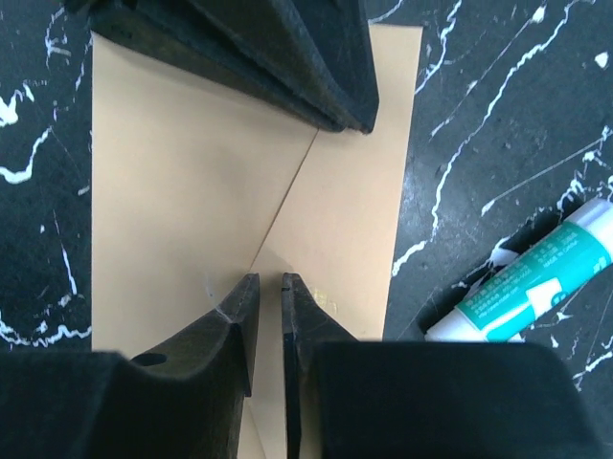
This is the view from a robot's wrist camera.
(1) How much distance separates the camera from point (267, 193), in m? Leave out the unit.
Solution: 0.146
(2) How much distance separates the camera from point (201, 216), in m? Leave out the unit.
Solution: 0.147
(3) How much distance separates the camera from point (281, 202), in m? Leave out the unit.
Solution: 0.147
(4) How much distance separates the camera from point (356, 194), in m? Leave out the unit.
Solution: 0.148
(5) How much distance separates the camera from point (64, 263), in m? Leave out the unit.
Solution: 0.151
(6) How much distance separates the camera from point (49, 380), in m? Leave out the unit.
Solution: 0.031
